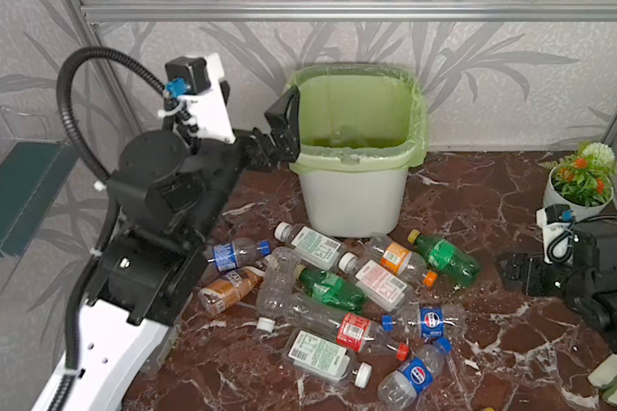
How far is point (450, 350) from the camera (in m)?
0.902
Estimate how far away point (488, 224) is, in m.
1.097
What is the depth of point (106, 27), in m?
1.009
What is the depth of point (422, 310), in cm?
89.2
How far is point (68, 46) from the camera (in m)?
0.965
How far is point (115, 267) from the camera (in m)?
0.438
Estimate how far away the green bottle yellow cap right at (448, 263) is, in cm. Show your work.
Endpoints: (417, 247), (479, 279)
True size ~ 13.8 cm
Size in pixels = sqrt((479 - 417)**2 + (279 - 247)**2) = 70 px
Focal length ~ 480 px
Distance = focal length * true size / size in pixels = 480 * 13.8 / 70 = 94.6 cm
